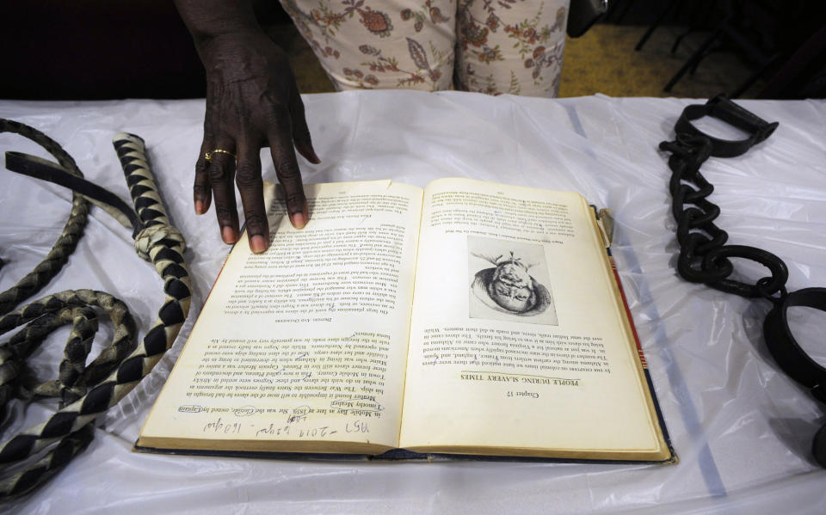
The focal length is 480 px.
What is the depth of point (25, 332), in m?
0.325
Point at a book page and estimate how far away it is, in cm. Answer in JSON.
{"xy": [301, 333], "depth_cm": 31.0}
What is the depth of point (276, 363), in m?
0.297
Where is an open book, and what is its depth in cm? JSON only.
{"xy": [416, 334], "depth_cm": 31.0}
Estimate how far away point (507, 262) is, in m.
0.346
